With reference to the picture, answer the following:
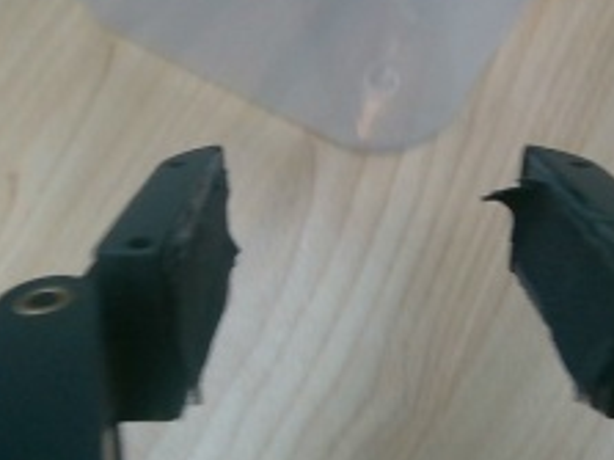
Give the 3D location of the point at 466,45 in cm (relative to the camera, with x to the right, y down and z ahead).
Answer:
(4.8, -5.6, 17.6)

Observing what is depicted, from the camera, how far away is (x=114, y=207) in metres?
0.215

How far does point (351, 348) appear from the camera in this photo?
176 millimetres

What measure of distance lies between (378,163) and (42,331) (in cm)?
13.8

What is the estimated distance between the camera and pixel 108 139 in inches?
8.93

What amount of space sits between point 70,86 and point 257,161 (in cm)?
9.3

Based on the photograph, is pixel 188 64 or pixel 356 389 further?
pixel 188 64

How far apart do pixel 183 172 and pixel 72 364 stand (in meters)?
0.043

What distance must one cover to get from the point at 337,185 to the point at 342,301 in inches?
1.50

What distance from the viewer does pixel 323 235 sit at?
19.0 centimetres

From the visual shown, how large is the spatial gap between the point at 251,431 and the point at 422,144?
0.102 m

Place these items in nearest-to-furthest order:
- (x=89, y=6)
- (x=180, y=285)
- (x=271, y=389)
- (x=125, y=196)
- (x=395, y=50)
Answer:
(x=180, y=285), (x=395, y=50), (x=271, y=389), (x=125, y=196), (x=89, y=6)

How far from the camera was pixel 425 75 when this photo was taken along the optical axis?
0.169 meters

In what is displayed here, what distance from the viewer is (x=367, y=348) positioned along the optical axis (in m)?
0.175

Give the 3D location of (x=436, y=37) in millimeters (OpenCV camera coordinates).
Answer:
(36, -53, 161)

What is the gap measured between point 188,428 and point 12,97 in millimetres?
157

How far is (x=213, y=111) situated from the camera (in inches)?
8.59

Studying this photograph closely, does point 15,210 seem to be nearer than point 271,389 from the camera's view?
No

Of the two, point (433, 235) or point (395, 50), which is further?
point (433, 235)

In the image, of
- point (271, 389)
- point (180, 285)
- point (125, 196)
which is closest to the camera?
point (180, 285)

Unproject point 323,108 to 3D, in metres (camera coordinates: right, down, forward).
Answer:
(0.005, -0.039, 0.189)

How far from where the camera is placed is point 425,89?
175 millimetres

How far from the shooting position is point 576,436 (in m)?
0.153
